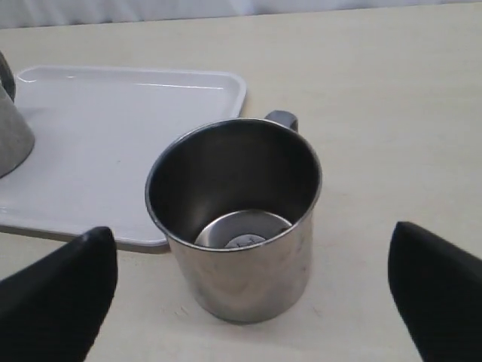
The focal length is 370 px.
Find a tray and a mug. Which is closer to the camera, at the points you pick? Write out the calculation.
Tray: at (102, 124), depth: about 34.7 cm
Mug: at (233, 188), depth: about 23.0 cm
Depths: 23.0 < 34.7
Closer to the camera: mug
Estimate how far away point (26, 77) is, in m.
0.420
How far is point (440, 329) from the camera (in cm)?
9.3
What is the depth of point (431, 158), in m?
0.275
